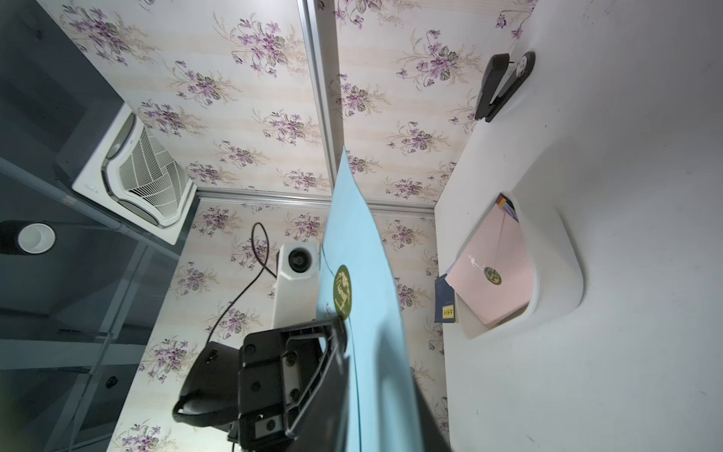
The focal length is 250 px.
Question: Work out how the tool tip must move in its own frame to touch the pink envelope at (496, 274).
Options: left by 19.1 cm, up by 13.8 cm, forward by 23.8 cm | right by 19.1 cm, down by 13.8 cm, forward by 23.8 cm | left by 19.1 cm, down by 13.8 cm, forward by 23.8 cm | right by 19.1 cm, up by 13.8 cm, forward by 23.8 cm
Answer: right by 19.1 cm, down by 13.8 cm, forward by 23.8 cm

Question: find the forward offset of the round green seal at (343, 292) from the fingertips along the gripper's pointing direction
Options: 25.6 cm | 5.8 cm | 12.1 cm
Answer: 5.8 cm

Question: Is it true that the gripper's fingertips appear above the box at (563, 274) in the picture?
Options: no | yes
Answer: no

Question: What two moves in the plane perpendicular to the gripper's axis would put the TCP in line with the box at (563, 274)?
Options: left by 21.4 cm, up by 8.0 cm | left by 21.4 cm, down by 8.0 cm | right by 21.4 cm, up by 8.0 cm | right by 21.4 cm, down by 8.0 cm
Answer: right by 21.4 cm, down by 8.0 cm

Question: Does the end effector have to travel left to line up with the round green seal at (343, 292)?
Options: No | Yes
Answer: Yes

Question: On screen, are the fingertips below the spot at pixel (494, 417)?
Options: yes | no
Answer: no

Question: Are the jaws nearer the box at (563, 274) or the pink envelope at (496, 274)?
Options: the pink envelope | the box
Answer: the box

